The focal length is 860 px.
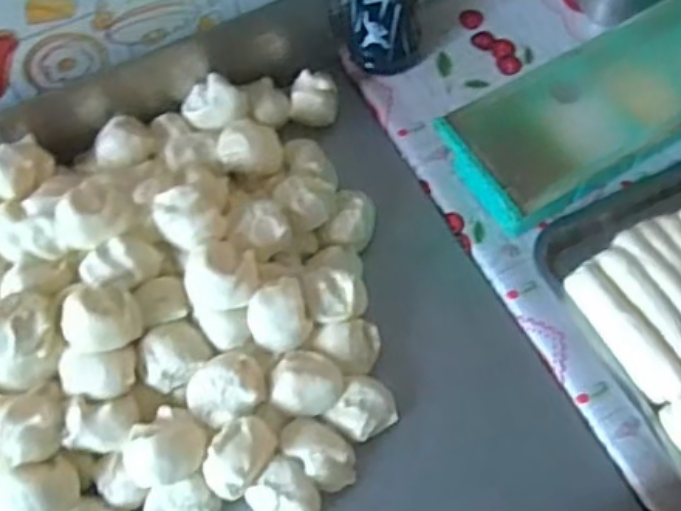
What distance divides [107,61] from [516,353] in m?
0.426

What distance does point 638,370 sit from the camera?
65.8cm

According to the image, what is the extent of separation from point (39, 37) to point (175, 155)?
0.138 meters

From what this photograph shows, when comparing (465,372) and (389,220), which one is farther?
(389,220)

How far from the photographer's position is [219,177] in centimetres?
73.3

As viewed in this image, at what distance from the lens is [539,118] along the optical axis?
2.388 ft

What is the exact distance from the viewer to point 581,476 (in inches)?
25.78

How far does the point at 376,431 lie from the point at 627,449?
0.639 feet

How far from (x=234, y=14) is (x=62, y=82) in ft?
0.514

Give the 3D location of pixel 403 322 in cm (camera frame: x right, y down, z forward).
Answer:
(5.4, 5.6, 72.5)

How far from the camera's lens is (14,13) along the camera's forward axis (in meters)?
0.671

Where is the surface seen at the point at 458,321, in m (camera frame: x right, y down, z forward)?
(0.100, 0.055, 0.716)

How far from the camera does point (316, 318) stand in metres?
0.682

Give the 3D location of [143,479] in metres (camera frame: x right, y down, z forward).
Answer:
(-0.140, 0.160, 0.639)

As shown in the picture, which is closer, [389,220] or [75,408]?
[75,408]

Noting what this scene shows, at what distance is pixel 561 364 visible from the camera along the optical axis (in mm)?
692

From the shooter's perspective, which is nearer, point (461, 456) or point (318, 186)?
point (461, 456)

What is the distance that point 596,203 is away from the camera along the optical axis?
77.2cm

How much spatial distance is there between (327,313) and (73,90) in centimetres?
29.7

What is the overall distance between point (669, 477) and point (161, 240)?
1.417 ft

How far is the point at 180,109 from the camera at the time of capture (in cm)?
78.2
